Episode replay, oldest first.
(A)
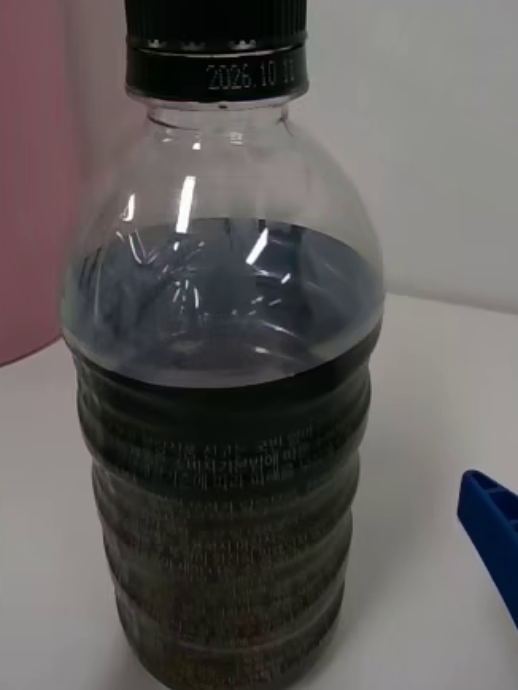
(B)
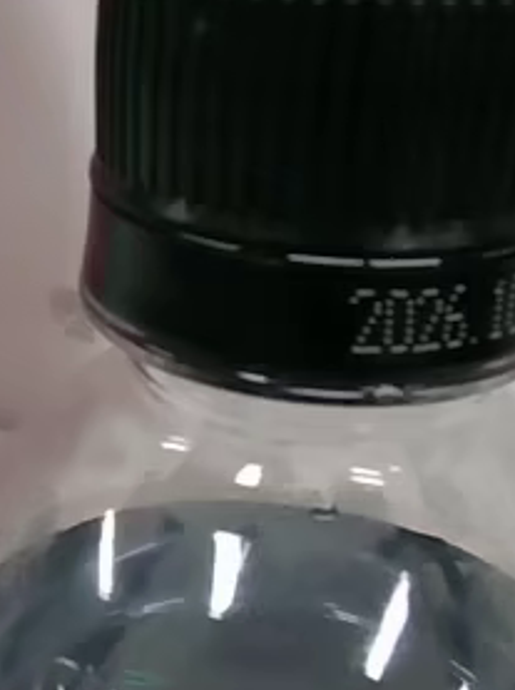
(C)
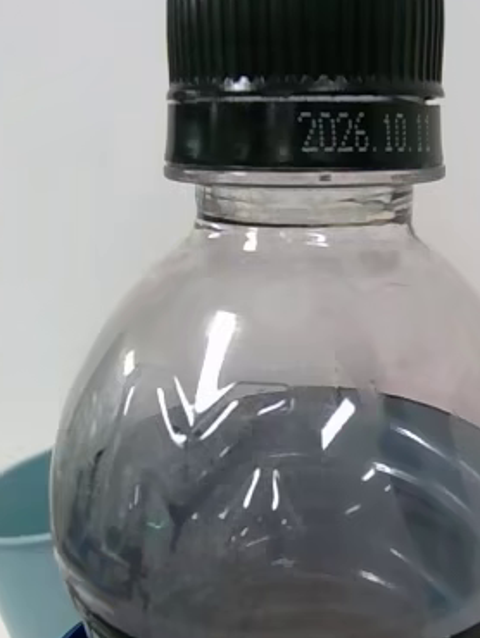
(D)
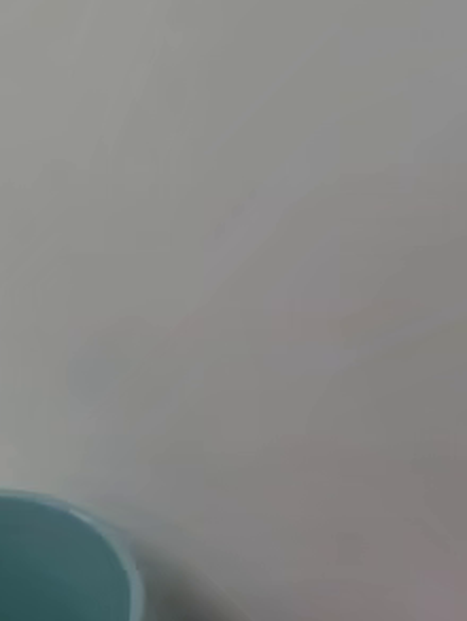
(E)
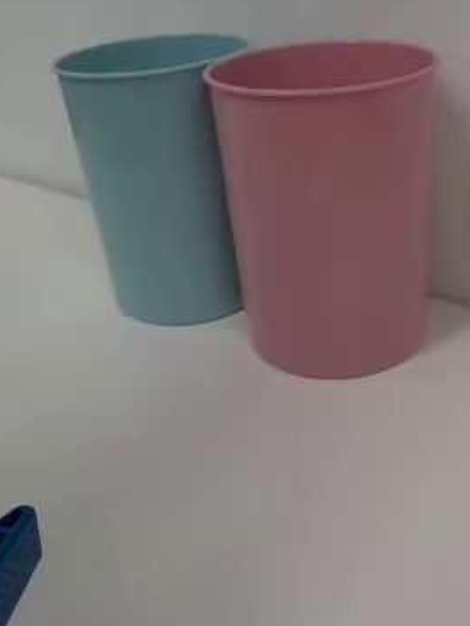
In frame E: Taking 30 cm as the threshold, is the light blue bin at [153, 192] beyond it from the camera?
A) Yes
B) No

A

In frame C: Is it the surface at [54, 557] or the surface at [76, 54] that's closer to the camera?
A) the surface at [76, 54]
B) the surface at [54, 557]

B

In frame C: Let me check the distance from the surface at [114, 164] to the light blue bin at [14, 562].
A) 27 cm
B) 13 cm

A

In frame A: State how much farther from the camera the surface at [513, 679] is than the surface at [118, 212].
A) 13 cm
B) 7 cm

B

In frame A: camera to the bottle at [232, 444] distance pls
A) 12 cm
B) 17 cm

A

